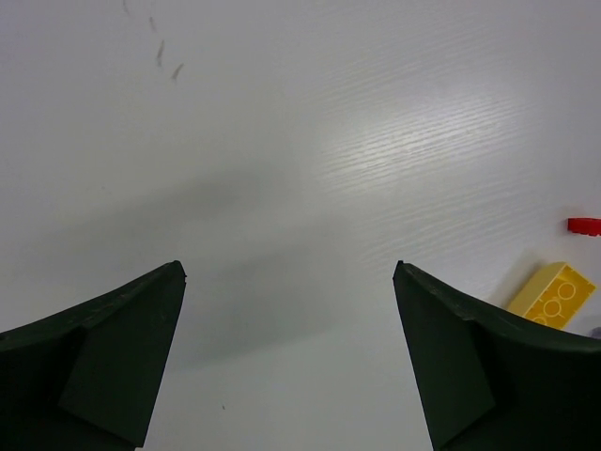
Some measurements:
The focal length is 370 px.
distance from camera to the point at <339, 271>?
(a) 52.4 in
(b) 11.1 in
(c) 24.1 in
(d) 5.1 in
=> (b)
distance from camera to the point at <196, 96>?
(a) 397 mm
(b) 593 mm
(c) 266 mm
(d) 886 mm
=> (c)
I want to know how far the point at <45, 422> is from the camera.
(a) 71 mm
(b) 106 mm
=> (a)
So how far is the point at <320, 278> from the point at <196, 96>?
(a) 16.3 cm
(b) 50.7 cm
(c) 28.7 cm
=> (a)
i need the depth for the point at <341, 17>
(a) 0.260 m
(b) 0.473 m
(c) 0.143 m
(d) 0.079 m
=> (a)
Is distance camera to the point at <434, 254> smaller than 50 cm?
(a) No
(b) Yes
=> (b)
